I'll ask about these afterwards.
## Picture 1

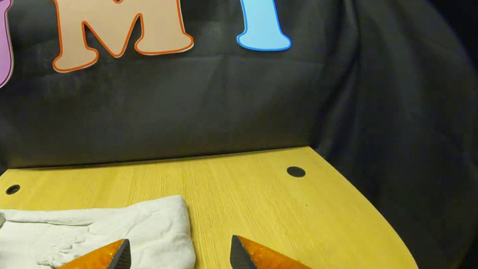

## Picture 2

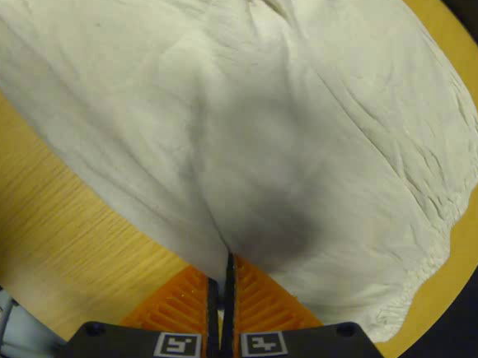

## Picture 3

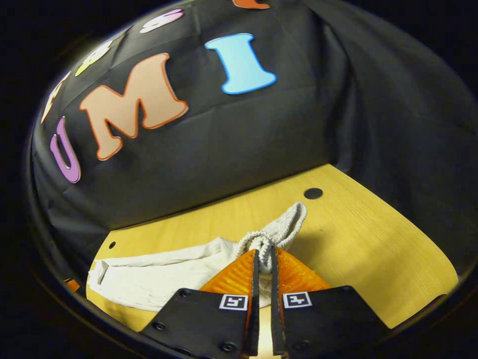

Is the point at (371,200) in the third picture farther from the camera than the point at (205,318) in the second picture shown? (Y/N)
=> Y
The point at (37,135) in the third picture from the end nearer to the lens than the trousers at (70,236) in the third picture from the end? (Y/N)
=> N
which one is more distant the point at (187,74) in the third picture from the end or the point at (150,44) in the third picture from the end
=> point at (187,74) in the third picture from the end
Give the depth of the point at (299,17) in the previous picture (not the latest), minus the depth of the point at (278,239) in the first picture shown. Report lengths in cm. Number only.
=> -19.5
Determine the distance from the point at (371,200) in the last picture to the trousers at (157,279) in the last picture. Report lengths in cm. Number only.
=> 57.3
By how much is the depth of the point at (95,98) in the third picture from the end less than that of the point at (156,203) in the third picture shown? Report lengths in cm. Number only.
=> 10.0
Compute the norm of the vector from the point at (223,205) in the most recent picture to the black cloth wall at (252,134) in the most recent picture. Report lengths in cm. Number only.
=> 27.0
